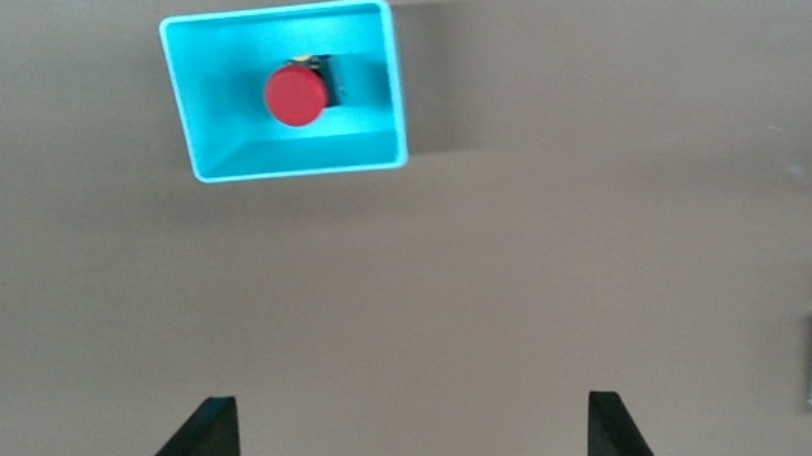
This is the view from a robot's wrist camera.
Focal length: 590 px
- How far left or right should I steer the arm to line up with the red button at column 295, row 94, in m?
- 0.090 meters to the left
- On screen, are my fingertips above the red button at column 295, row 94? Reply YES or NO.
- NO
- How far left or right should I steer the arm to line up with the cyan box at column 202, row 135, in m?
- 0.162 meters to the left
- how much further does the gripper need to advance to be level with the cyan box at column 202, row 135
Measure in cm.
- 24.6 centimeters
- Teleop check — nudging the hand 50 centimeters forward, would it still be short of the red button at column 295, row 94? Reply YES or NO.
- NO
